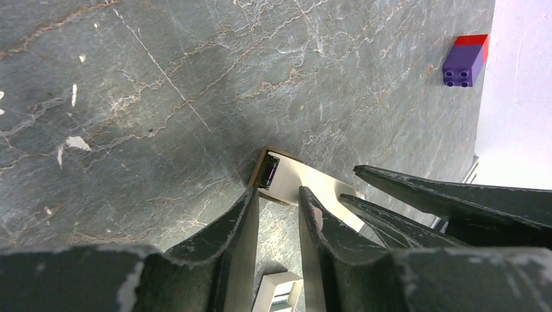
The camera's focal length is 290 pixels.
**camera to the spot at column 105, row 35 distance pls
Use cm.**
10.5

**Of the spot at column 498, row 192 and the spot at column 33, row 17, is the latter farther from the camera?**
no

**Estimate how far from the lens the spot at column 394, row 192 is. Use cm.**
16.4

**The spot at column 141, row 49 and the spot at column 33, row 17: distance? Use cm.**
3.2

